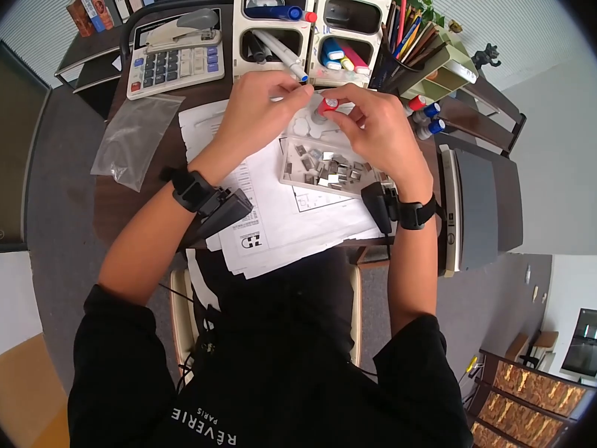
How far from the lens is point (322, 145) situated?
31.2 centimetres

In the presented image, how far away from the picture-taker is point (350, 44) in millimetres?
311

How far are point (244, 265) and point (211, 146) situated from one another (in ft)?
0.503

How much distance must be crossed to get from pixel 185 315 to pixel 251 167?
1.520 ft

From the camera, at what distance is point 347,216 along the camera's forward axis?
318mm

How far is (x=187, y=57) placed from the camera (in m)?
0.253

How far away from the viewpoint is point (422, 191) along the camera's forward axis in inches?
9.18

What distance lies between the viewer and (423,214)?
0.244 metres

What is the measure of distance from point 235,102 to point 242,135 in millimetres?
42

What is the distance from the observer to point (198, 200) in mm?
216

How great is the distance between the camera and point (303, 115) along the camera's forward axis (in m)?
0.304

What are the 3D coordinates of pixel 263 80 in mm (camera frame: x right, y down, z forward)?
(-34, -145, 198)

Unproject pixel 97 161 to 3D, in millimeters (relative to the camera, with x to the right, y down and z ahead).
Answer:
(-291, -93, 230)

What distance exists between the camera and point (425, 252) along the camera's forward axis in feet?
0.916

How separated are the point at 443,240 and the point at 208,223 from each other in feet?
1.862

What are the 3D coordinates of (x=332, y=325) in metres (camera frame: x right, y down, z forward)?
(0.081, 0.233, 0.489)

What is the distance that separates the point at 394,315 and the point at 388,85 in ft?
1.305

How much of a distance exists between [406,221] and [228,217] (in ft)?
0.691

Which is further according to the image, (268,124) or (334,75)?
(334,75)

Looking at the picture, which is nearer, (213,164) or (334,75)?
(213,164)
